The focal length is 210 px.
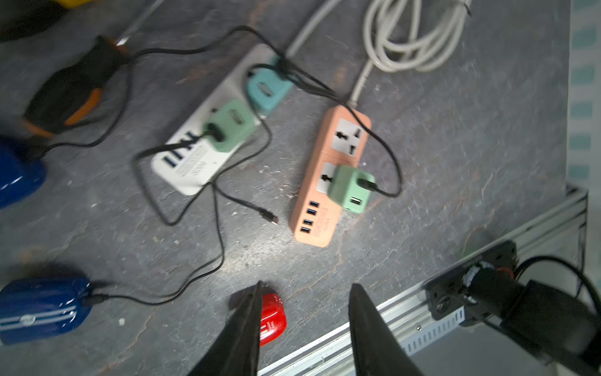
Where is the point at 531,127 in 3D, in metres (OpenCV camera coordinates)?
(0.398, -0.089, 0.364)

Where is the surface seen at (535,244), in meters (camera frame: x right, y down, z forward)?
(0.463, 0.115, 0.416)

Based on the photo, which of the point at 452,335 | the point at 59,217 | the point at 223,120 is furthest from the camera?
the point at 452,335

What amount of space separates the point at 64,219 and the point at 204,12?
243 mm

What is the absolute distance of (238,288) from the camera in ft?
0.887

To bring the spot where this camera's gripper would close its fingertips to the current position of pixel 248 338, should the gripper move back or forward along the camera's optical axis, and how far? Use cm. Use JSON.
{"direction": "back", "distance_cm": 1.7}

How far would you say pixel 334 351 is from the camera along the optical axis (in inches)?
12.91

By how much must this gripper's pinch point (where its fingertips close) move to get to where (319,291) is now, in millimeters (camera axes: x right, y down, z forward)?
(24, 97, 207)

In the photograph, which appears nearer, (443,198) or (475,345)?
(443,198)

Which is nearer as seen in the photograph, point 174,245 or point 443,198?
point 174,245

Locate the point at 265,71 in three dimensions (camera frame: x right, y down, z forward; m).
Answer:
(-0.030, -0.083, 0.168)

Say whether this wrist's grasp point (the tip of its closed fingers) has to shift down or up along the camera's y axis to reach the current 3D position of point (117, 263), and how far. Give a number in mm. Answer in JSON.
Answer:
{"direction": "down", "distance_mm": 33}

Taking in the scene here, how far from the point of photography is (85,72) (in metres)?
0.178

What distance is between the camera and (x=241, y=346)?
0.235 ft

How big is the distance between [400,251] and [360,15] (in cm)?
31.3

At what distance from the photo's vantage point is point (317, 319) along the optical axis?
1.014ft

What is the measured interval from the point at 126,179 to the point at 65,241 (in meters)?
0.084

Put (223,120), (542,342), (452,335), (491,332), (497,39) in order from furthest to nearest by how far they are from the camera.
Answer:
1. (491,332)
2. (452,335)
3. (497,39)
4. (542,342)
5. (223,120)

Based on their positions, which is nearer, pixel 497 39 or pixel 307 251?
pixel 307 251

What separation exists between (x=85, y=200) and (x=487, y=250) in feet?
1.935

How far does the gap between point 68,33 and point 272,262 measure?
0.296 meters

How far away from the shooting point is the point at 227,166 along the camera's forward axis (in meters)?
0.243

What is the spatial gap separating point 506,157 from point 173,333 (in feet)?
1.847

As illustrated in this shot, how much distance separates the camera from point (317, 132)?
264mm

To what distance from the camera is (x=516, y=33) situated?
32.2 cm

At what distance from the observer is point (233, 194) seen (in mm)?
250

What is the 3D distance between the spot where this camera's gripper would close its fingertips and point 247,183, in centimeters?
17.8
